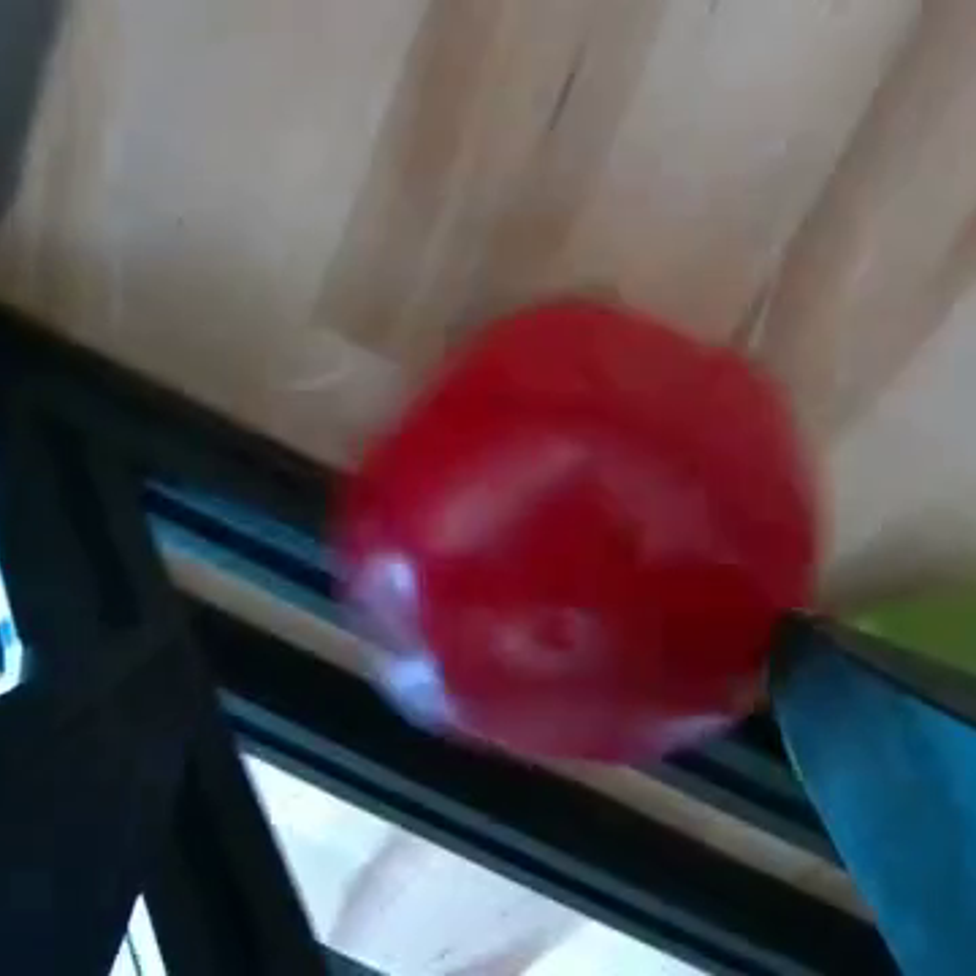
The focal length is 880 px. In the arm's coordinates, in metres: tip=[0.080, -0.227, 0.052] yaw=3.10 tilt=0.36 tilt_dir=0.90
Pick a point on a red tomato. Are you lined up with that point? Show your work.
Red tomato: pixel (578, 530)
Going straight down, the gripper lands at: (502, 590)
Gap right in the image: about 0.010 m
Gap up in the image: about 0.007 m
Image right, in the arm's axes = (cos(yaw), sin(yaw)) = (cos(3.10), sin(3.10)) = (-0.999, 0.042)
Image up, in the arm's axes = (-sin(yaw), cos(yaw)) = (-0.042, -0.999)
Move = gap right * image right + gap up * image up = 0.010 * (-0.999, 0.042) + 0.007 * (-0.042, -0.999) = (-0.010, -0.007) m
Target = tip + move = (0.080, -0.227) + (-0.010, -0.007) = (0.070, -0.234) m
Length of the move = sqrt((-0.010)^2 + (-0.007)^2) = 0.012 m
Lined up (within 0.02 m)? 0.012 < 0.02, so yes
